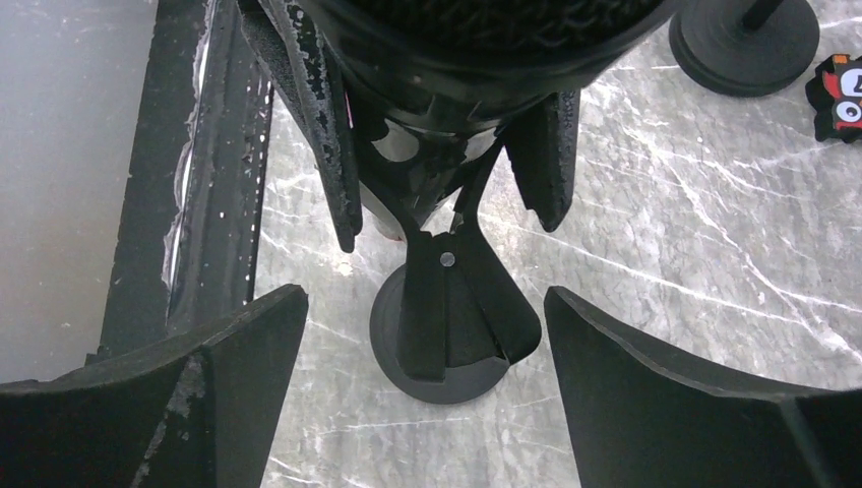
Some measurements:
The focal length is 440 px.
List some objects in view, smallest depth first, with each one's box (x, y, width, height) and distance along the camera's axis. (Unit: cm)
black round stand: [370, 266, 138, 139], 31.7 cm
black round stand: [670, 0, 149, 98], 35.8 cm

